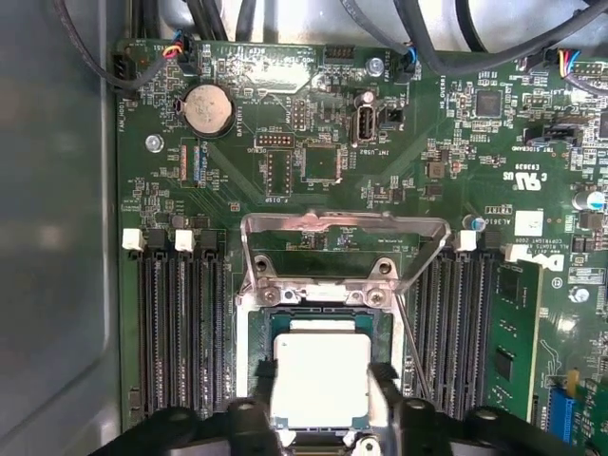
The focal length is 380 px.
Say whether the round coin battery at (207, 108) is located less than 65 mm from the camera that shot this.
Answer: No
How far is the cpu at (322, 375) from me, looking through this camera (mm)? Leave out the unit.
Answer: 166
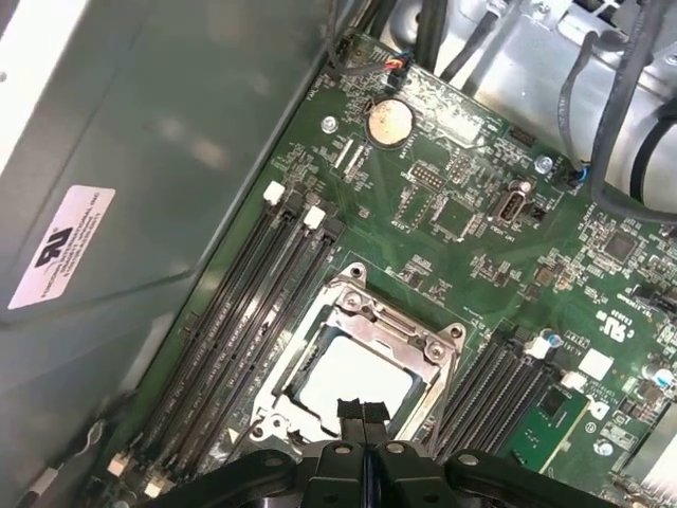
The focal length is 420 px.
Say whether the metal socket bracket at (380, 323) is located less than 84 mm from the camera that shot this.
Answer: No
How far is pixel (31, 304) from me, looking through this camera (mm)? Leave out the unit.
Answer: 93
